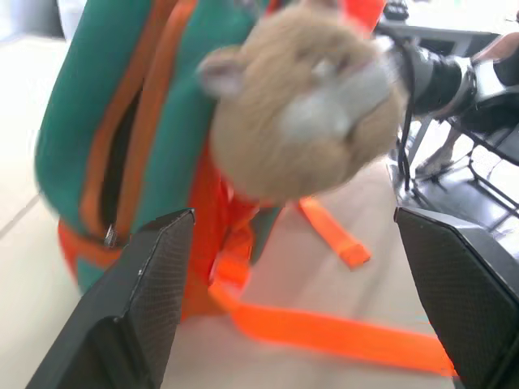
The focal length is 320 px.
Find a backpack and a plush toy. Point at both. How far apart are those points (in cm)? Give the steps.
Backpack: at (96, 130), depth: about 14.9 cm
Plush toy: at (310, 100), depth: about 12.3 cm
Gap in the image plane: about 9.7 cm
Depth gap = 14.9 - 12.3 = 2.6 cm
Distance = sqrt(gap in the image plane^2 + depth gap^2) = sqrt(9.7^2 + 2.6^2) = 10.0 cm
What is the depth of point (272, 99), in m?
0.120
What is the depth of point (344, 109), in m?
0.126
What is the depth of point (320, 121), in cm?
12.4
